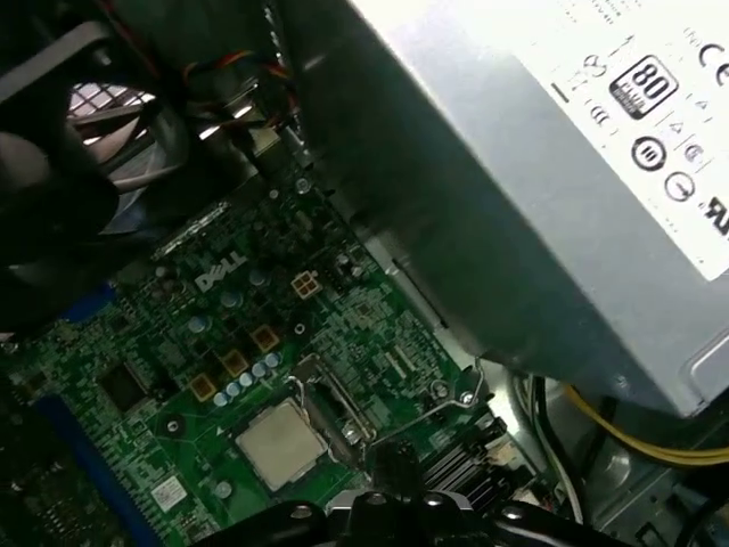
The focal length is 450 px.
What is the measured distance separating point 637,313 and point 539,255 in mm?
20

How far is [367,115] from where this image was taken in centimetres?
12.0

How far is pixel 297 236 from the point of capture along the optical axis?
22.3 centimetres

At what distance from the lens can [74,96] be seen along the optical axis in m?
0.138

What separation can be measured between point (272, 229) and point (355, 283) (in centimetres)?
4.9

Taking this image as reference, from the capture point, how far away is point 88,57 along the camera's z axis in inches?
3.26

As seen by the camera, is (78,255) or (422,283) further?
(422,283)

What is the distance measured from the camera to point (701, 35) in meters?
0.086

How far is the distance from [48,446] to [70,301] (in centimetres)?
7.3

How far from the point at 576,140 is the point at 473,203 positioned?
2.3 centimetres

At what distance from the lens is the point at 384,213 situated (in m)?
0.182

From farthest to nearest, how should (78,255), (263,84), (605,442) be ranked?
(605,442) > (263,84) > (78,255)

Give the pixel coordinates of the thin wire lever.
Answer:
(457, 401)

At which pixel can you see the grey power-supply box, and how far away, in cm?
[548, 171], 8.3 cm

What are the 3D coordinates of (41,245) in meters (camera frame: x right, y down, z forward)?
(-0.091, -0.009, 0.126)

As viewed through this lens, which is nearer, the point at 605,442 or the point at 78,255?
the point at 78,255

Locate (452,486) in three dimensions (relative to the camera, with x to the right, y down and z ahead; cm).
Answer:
(4.1, 9.6, 20.9)

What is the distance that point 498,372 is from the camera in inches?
9.00

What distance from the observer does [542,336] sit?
11.5cm
